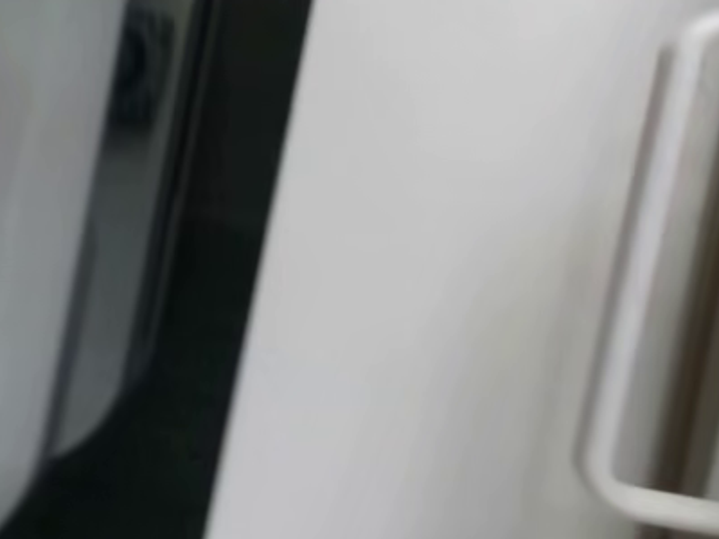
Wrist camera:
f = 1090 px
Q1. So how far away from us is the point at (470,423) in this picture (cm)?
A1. 29.3

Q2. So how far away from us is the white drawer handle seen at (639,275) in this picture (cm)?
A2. 21.7

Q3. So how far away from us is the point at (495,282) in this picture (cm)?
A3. 28.9

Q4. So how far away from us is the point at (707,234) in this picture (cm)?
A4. 27.4

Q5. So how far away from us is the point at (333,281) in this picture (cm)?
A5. 28.9

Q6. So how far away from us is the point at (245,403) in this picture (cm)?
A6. 29.2

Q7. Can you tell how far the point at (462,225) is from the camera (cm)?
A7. 28.7

